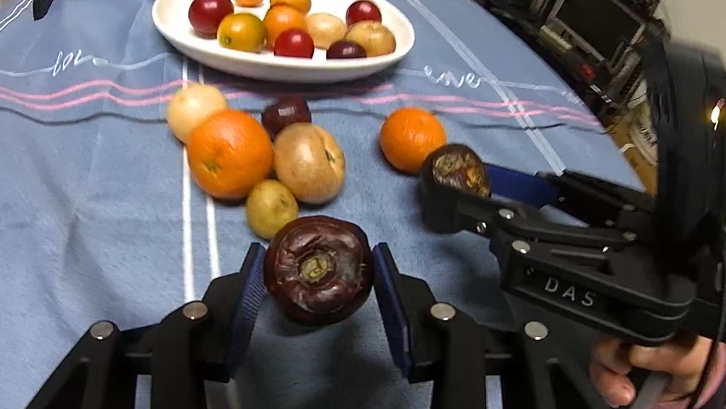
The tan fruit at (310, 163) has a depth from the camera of 16 centimetres.
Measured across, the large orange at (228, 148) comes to 4 centimetres.
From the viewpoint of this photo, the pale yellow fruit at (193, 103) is 17 centimetres away.
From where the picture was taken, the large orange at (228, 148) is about 15 centimetres away.
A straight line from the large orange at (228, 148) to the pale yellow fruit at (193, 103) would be 5 centimetres long.
